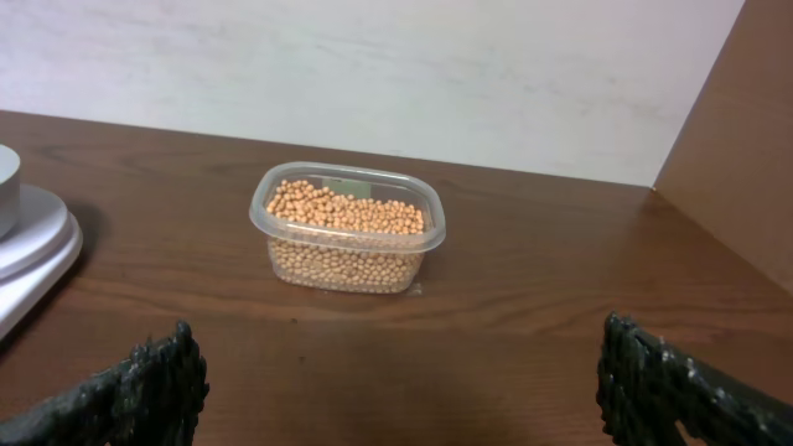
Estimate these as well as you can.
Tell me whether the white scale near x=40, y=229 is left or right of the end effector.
left

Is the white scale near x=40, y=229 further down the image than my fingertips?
no

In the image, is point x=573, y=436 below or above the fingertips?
below

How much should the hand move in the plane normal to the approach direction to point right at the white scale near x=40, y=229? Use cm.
left: 26.6 centimeters; down: 5.9 centimeters

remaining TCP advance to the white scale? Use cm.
19.6 centimeters

